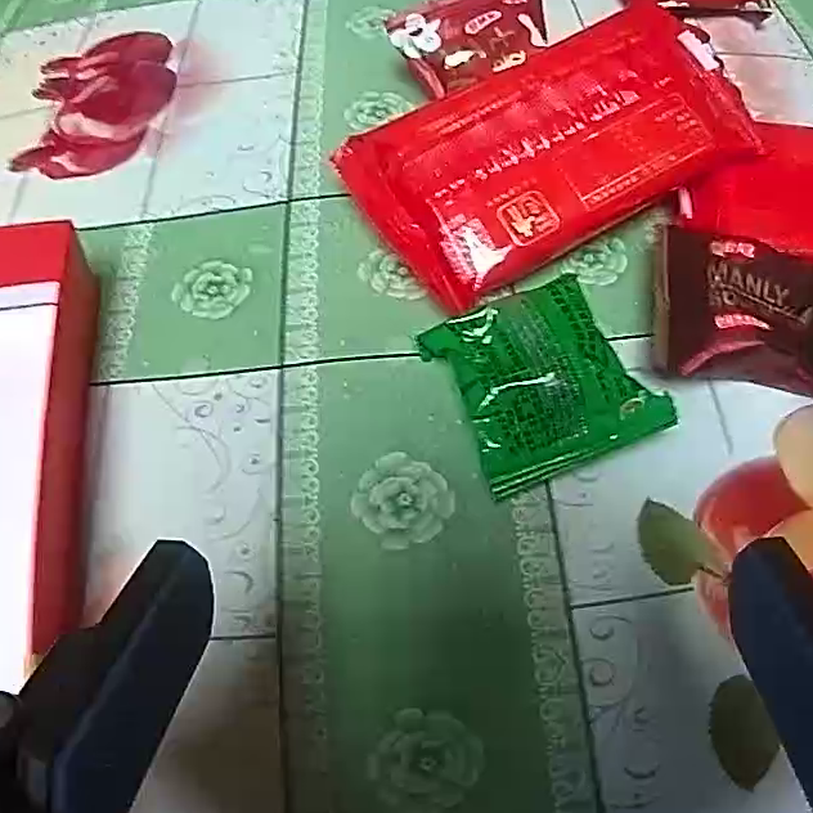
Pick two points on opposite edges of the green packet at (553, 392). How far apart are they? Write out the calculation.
Physical span ≈ 4.3 cm
Endpoints: (505, 296), (588, 463)
Apparent span = sqrt((588 - 505)^2 + (463 - 296)^2) = 186 px
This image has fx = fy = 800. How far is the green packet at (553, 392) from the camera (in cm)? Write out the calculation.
Distance = focal length * physical span / apparent span = 800 * 4.3 / 186 = 18.5 cm
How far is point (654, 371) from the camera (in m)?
0.195
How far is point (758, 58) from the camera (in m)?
0.280
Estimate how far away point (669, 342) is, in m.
0.187
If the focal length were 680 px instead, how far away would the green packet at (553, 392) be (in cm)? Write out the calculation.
Distance = focal length * physical span / apparent span = 680 * 4.3 / 186 = 15.7 cm
